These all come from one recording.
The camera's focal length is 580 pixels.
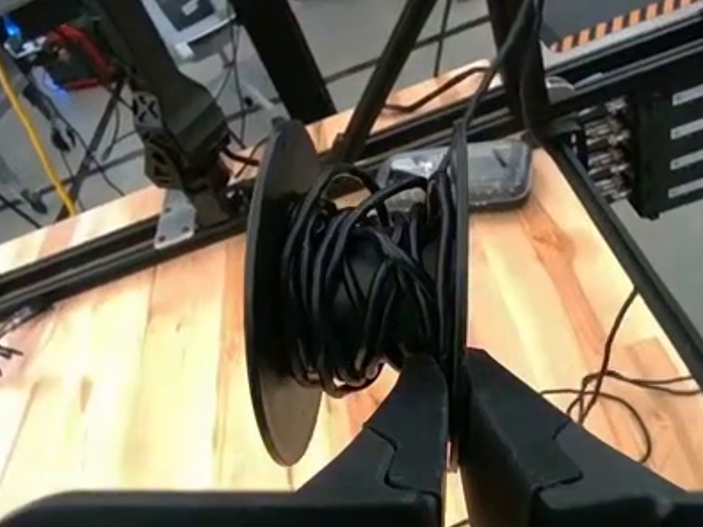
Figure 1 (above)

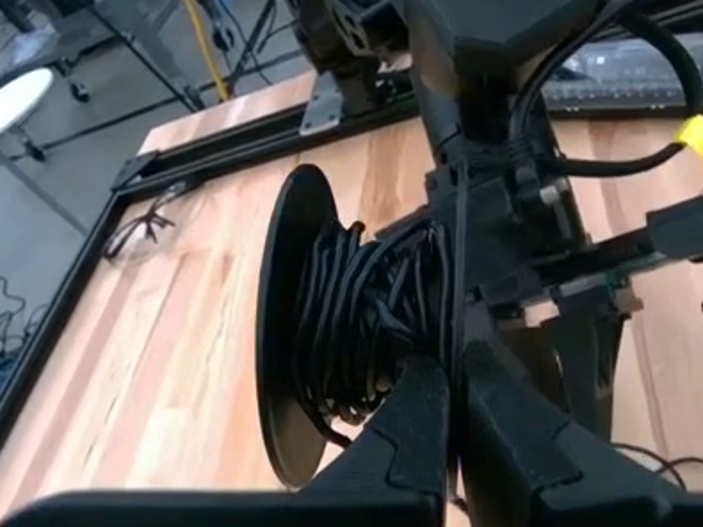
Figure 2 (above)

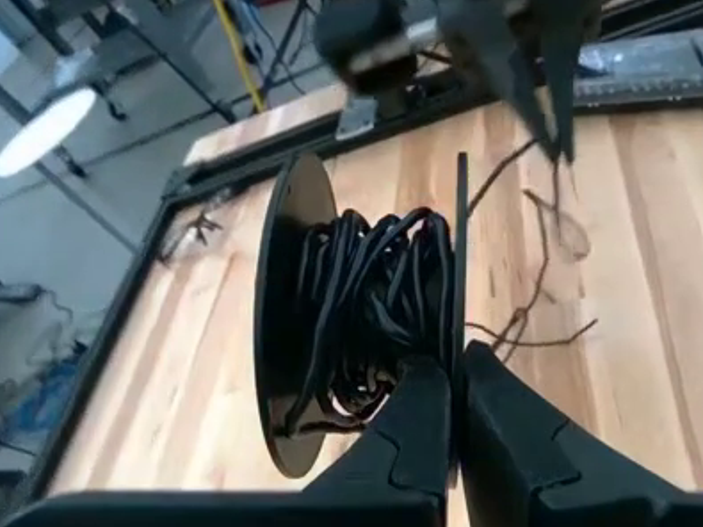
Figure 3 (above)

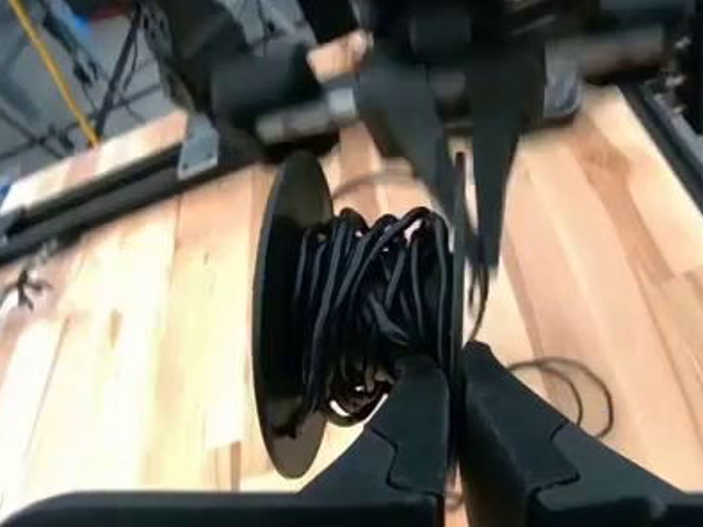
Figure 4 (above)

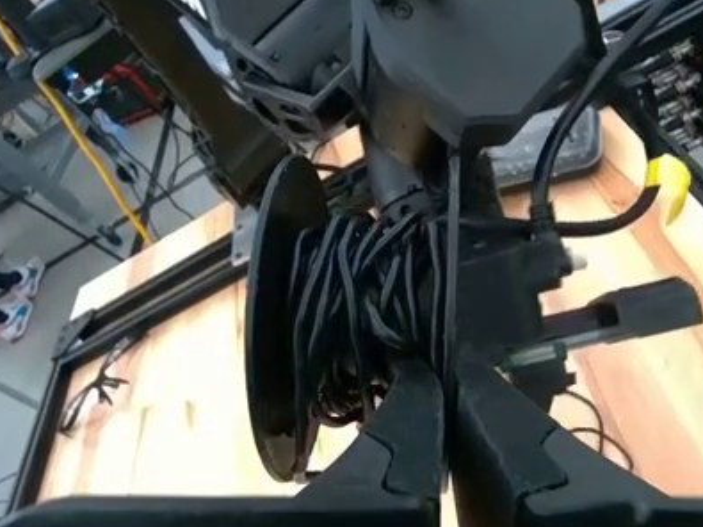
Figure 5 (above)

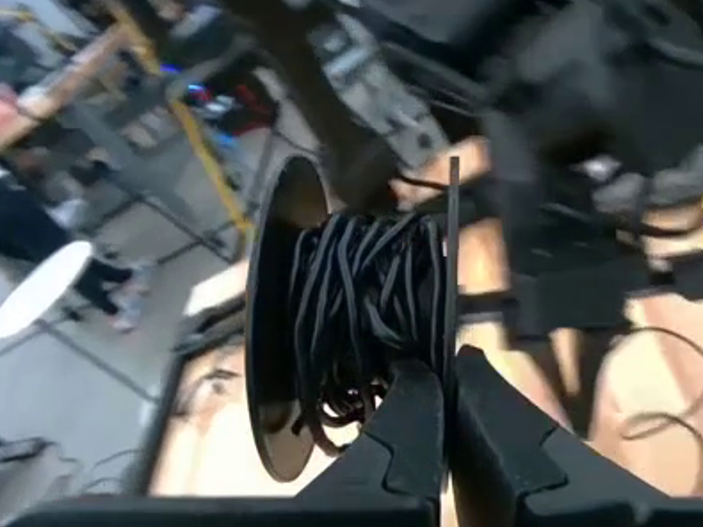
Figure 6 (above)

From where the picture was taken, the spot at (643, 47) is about 22.2 cm away.
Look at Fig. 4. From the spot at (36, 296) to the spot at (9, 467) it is 20.9 cm.
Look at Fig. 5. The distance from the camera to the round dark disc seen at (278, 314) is 12.2 cm.
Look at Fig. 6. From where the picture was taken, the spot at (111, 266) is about 315.0 cm away.
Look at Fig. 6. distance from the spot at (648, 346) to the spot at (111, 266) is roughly 310.0 cm
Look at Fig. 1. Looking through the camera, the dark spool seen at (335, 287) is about 11.5 cm away.
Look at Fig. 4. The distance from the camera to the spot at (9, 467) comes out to 51.3 cm.
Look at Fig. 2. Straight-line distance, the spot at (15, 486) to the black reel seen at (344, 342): 53.7 cm.
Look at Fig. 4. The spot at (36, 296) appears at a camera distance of 65.9 cm.
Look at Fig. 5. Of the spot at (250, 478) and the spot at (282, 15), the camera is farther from the spot at (250, 478).
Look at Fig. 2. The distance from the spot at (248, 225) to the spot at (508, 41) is 48.1 cm.
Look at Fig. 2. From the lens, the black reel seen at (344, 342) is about 12.5 cm away.
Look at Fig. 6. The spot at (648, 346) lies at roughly 44.0 cm from the camera.
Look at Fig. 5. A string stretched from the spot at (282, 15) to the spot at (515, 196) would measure 35.6 cm.
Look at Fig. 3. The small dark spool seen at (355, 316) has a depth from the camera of 12.6 cm.
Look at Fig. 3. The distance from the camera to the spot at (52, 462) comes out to 60.5 cm.
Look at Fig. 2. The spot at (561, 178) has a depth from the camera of 24.3 cm.
